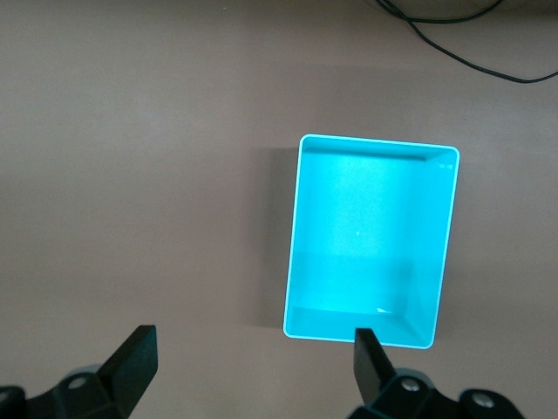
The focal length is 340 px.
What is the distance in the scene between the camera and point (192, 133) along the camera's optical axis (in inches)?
24.07

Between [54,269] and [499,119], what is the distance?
34.27 inches

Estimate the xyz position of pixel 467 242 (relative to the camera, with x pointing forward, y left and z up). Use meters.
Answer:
(0.620, -0.345, -0.058)

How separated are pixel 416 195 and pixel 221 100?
39.3cm

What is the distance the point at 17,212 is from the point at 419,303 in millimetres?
766

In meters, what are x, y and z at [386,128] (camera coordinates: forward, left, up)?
(0.603, -0.189, 0.147)

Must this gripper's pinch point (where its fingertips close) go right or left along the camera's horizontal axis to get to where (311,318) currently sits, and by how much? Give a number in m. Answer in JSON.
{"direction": "right", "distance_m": 0.066}

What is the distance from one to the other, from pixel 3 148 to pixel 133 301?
0.373m

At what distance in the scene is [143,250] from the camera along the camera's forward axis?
63.3 centimetres

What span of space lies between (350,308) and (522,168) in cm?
40.5

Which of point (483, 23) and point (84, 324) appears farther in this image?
point (84, 324)

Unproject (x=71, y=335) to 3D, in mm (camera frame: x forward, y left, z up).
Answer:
(653, 410, -244)

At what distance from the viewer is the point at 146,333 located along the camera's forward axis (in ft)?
0.456

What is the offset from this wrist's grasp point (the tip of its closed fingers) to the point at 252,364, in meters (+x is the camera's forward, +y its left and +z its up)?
(0.487, 0.045, -0.237)

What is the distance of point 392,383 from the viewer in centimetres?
10.6

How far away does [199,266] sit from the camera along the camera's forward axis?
63.4cm

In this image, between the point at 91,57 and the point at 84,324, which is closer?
the point at 91,57

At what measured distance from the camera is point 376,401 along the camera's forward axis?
3.83 inches

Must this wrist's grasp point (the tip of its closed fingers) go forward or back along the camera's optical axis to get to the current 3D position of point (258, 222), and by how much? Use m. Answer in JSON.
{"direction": "forward", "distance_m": 0.460}

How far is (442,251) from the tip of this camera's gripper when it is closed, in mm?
456

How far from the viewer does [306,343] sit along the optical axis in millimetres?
645

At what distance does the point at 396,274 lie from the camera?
2.058ft

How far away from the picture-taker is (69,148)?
618 mm

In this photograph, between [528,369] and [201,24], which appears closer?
[201,24]

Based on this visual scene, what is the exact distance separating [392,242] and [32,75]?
0.724 metres
